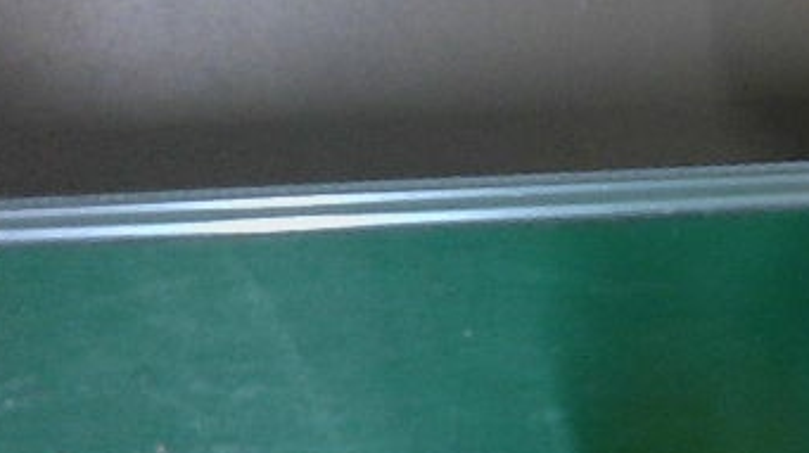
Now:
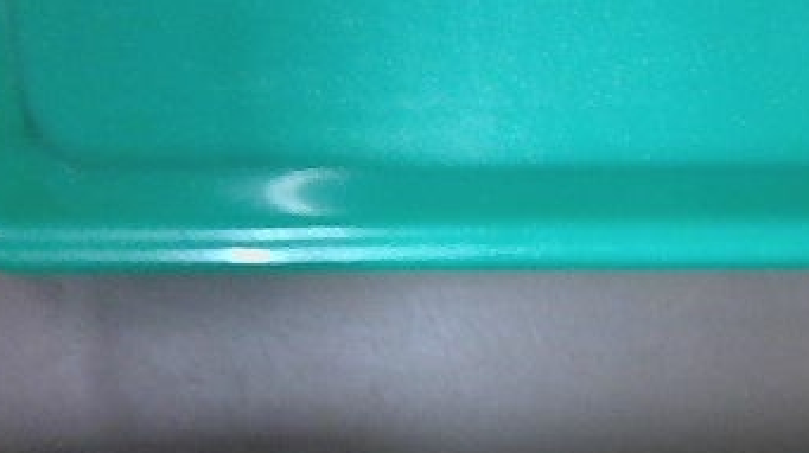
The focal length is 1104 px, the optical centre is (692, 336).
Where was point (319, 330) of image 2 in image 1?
out of view
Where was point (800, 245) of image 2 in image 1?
out of view
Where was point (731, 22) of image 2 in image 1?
out of view
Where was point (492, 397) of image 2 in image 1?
[225, 3]
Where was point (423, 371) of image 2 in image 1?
out of view
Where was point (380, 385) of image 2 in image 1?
out of view
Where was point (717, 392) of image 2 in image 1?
out of view
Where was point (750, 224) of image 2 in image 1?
out of view
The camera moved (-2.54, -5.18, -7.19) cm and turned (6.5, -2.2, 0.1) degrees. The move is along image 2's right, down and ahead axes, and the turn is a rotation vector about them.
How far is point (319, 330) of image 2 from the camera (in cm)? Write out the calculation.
Match in image 1: out of view, so can't triangulate
Estimated depth ≈ 27.3 cm
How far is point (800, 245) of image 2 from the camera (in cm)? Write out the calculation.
Match in image 1: out of view, so can't triangulate
Estimated depth ≈ 24.3 cm
